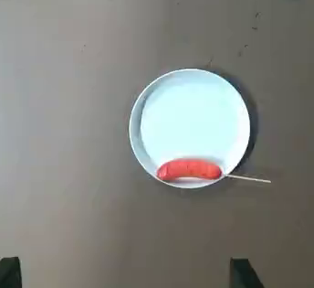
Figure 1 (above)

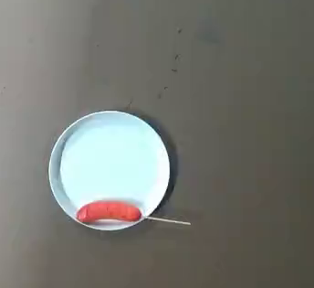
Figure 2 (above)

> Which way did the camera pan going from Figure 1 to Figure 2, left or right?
right
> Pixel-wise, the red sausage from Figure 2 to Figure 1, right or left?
right
